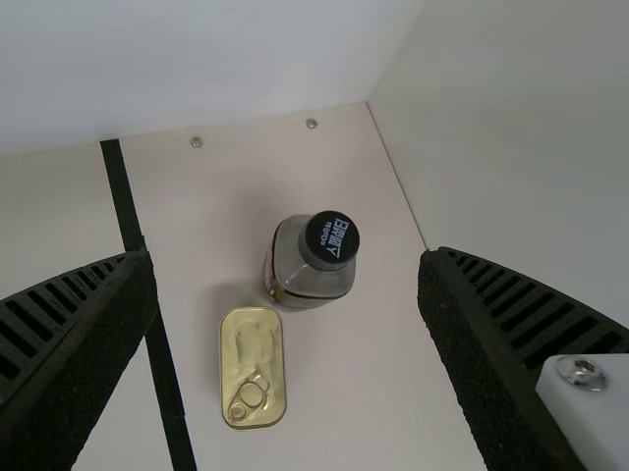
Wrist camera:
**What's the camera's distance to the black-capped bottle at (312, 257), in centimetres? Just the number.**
25.5

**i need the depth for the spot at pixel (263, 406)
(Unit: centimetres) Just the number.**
32.5

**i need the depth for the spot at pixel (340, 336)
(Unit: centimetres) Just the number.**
40.6

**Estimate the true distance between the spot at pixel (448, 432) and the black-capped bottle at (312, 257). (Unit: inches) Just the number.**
11.0

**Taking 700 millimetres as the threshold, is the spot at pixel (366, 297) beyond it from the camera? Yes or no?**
No

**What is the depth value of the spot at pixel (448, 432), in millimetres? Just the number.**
402

